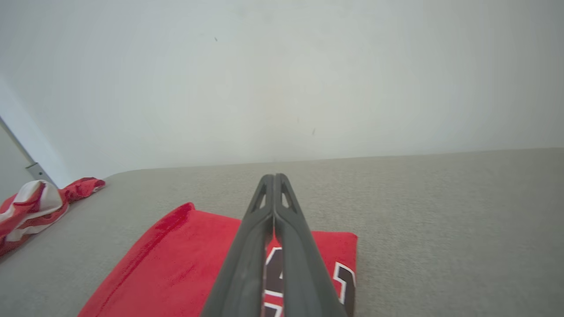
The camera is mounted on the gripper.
In this image, the depth of the spot at (x=364, y=269) is roughly 18.5cm.
In this image, the depth of the spot at (x=375, y=61) is roughly 41.6cm.
In this image, the depth of the spot at (x=255, y=39) is roughly 45.6cm.
In this image, the depth of the spot at (x=368, y=301) is roughly 16.3cm.
In this image, the depth of the spot at (x=246, y=118) is roughly 55.6cm.
